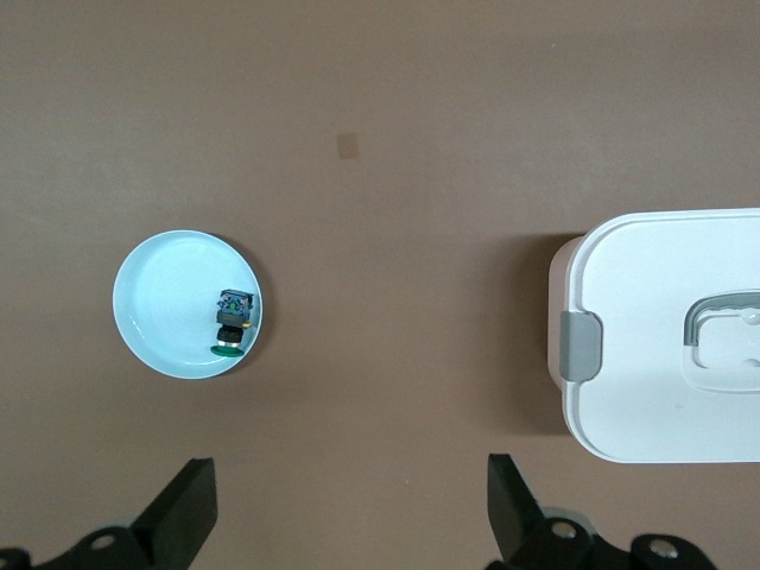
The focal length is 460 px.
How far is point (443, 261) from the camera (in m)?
0.565
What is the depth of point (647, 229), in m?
0.402
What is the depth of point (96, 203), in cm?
56.6
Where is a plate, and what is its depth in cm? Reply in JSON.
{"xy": [172, 278], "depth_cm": 57.4}
